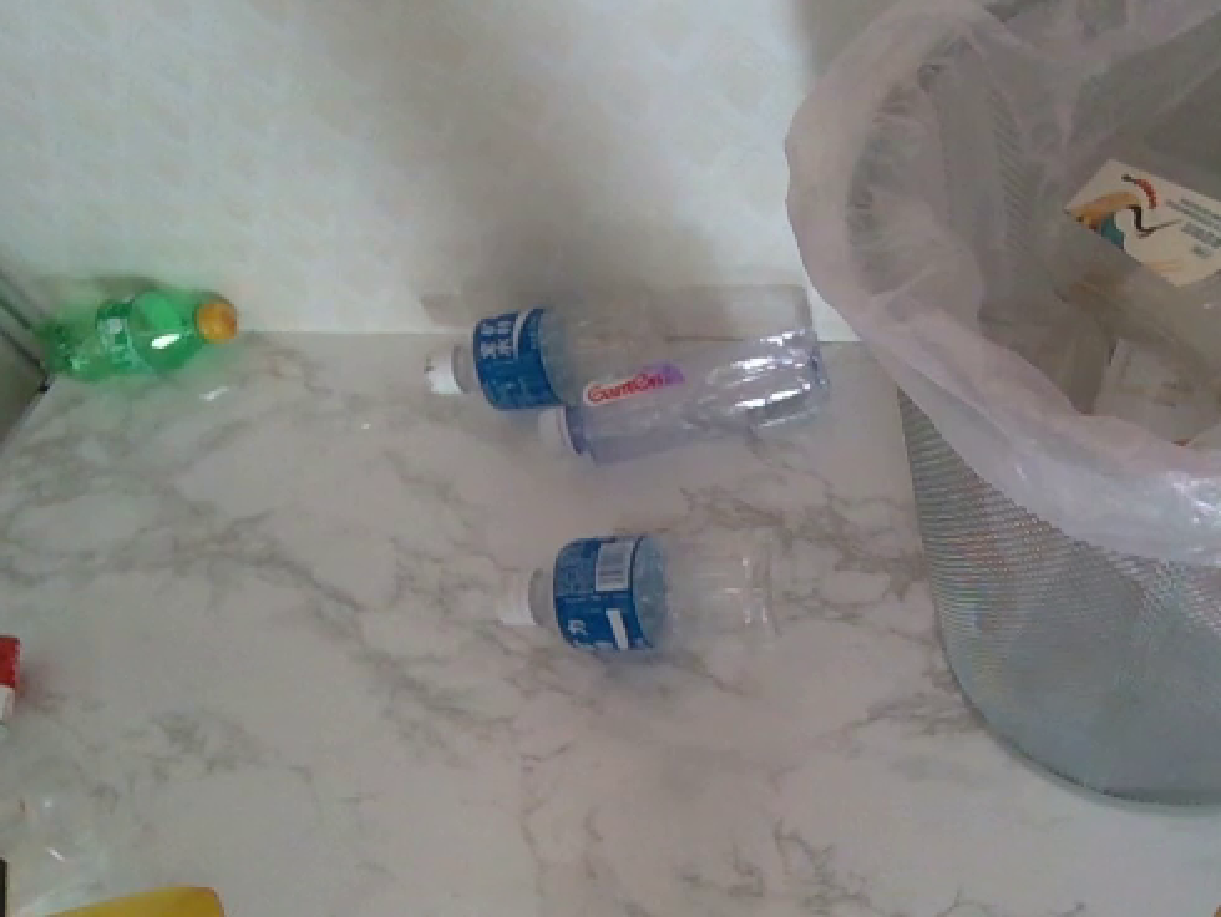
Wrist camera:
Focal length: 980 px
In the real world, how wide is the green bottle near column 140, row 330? 6 cm
